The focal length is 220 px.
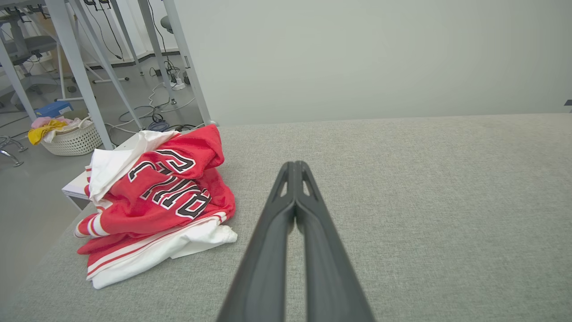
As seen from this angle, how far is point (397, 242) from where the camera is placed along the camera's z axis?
0.227 meters

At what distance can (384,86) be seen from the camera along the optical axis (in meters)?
0.630

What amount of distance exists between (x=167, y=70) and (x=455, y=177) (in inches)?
92.56

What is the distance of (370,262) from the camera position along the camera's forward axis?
0.705 ft

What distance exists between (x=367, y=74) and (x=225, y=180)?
0.507 meters

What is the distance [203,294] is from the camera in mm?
207

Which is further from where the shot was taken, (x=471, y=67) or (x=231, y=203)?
(x=471, y=67)

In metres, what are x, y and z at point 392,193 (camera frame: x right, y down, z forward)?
(0.137, 0.050, 0.276)

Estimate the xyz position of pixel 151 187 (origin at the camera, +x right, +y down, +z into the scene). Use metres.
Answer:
(-0.147, 0.036, 0.236)

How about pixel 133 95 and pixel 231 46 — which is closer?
pixel 231 46

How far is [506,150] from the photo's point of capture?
0.325 meters

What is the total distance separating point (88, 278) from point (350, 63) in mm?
665

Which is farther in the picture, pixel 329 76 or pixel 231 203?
pixel 329 76

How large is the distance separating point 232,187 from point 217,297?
0.455 ft

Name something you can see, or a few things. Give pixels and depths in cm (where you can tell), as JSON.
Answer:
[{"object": "white perforated basket", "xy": [73, 141], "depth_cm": 101.6}, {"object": "grey floor", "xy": [27, 201]}]

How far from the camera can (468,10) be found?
496 mm

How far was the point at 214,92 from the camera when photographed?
0.685 metres

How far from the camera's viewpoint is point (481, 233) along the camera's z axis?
0.735 ft
